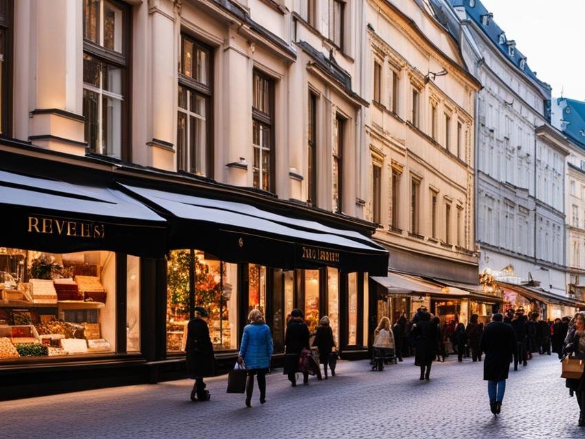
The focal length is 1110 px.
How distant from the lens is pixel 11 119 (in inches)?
714

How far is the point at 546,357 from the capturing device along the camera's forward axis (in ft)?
138

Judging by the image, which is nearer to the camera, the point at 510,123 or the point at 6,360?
the point at 6,360

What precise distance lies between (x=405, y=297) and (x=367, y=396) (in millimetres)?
21138

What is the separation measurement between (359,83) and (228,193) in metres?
13.4

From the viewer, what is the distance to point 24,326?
58.9ft

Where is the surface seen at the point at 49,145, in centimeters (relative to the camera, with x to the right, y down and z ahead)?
(-398, -122, 1812)

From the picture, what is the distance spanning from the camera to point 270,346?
1781 cm

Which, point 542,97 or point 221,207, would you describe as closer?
point 221,207

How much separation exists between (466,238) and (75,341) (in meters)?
36.7

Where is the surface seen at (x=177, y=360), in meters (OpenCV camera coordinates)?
(-2.25, 2.76, 21.74)

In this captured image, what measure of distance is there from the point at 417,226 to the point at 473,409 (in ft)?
89.3

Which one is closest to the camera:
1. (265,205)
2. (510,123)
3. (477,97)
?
(265,205)

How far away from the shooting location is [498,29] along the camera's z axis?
240ft

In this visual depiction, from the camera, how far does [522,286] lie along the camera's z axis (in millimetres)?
56785

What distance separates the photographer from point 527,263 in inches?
2749

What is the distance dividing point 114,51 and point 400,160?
2153 centimetres

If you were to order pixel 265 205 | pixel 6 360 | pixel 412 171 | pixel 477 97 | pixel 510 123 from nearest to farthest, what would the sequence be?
pixel 6 360
pixel 265 205
pixel 412 171
pixel 477 97
pixel 510 123

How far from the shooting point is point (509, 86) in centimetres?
6666

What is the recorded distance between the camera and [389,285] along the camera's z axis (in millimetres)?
34288

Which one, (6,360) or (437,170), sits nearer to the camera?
(6,360)

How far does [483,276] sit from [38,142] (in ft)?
127

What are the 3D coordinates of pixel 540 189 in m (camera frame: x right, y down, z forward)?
(16.74, -2.02, 75.49)
